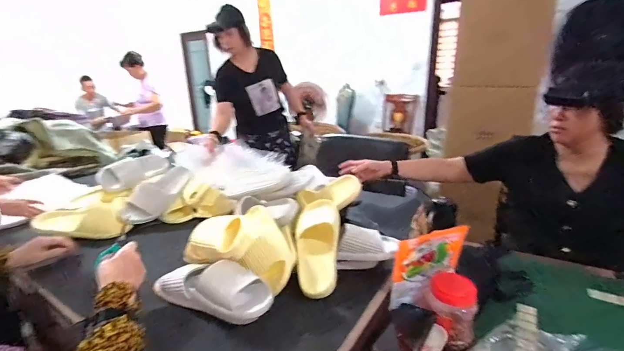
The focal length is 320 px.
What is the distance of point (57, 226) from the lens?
0.913m

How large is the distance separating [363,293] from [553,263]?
611mm

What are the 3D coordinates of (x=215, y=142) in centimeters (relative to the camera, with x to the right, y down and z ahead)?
(-48.0, -16.1, 159.0)

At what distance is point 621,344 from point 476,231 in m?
0.632

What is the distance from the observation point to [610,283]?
0.839 m

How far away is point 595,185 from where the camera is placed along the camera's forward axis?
1018 mm

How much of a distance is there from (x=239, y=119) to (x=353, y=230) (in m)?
1.478

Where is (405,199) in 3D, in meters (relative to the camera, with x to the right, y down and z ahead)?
(0.409, 0.104, 1.407)

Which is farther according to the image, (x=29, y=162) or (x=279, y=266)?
(x=29, y=162)

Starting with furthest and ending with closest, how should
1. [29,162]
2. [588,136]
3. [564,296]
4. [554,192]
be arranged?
[29,162] → [554,192] → [588,136] → [564,296]

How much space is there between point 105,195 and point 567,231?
1.658 meters

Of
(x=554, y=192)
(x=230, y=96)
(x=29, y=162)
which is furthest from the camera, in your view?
(x=230, y=96)

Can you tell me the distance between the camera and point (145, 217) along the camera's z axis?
3.318 ft

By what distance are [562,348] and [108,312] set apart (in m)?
0.846

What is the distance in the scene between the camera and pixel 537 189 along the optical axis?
1.202 meters

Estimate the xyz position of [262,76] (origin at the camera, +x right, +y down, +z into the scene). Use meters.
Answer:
(-0.303, -0.603, 1.969)

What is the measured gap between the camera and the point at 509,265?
3.037 feet

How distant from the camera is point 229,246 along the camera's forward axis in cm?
65.1

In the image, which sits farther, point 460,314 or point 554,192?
point 554,192

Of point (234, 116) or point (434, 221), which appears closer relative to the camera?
point (434, 221)

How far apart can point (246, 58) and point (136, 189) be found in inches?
42.69

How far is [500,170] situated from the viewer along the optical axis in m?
1.322

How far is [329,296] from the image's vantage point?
674 millimetres
